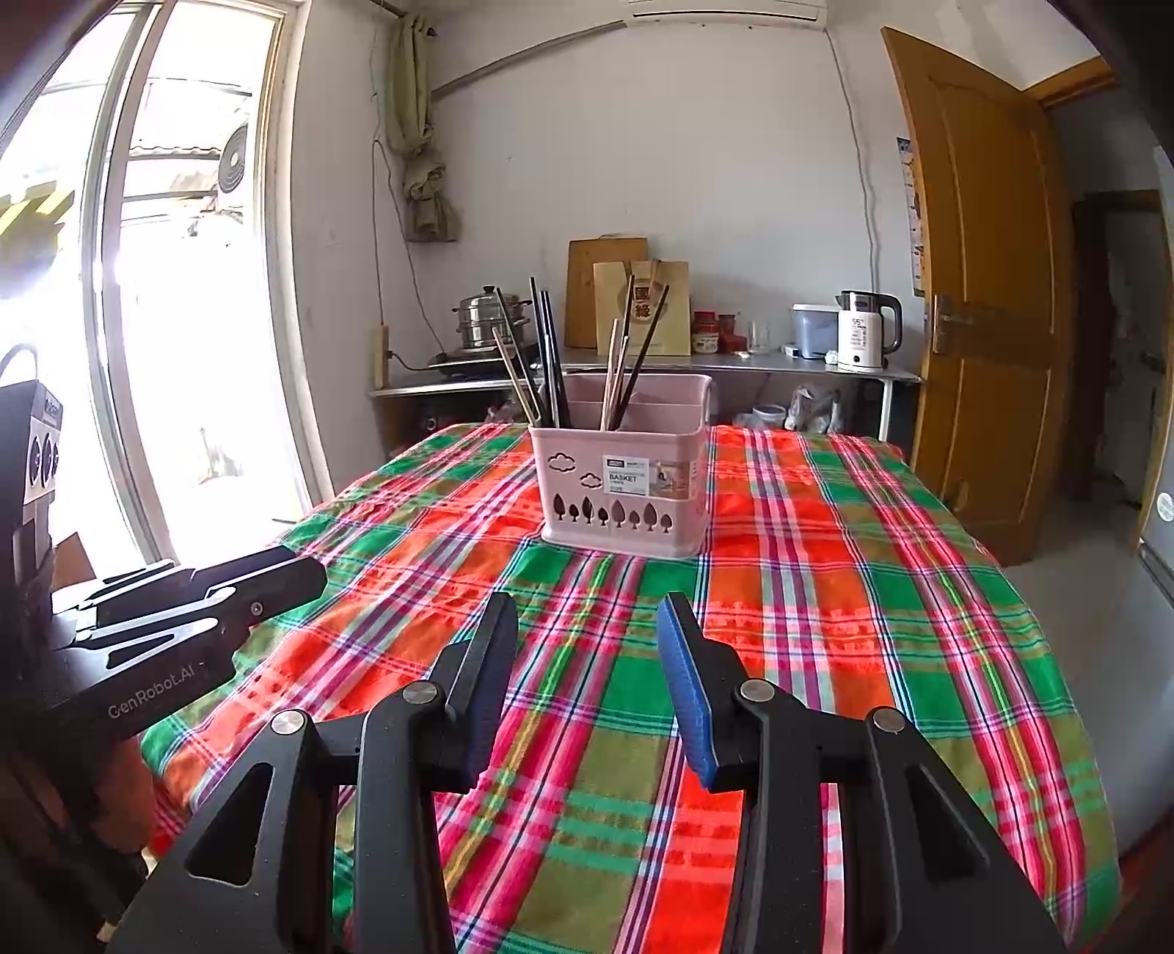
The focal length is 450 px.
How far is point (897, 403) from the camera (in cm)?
112.6
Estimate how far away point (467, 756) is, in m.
0.065
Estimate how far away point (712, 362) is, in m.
1.270
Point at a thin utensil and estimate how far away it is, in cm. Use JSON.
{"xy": [617, 419], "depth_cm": 38.6}
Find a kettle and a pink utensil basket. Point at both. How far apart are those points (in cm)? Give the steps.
Kettle: pixel (862, 323), depth ≈ 103.8 cm
Pink utensil basket: pixel (629, 488), depth ≈ 36.8 cm
Difference across the image ≈ 89.0 cm
Depth difference = 103.8 − 36.8 = 67.0 cm
Total distance = √(difference across the image² + depth difference²) = √(89.0² + 67.0²) = 111.4 cm
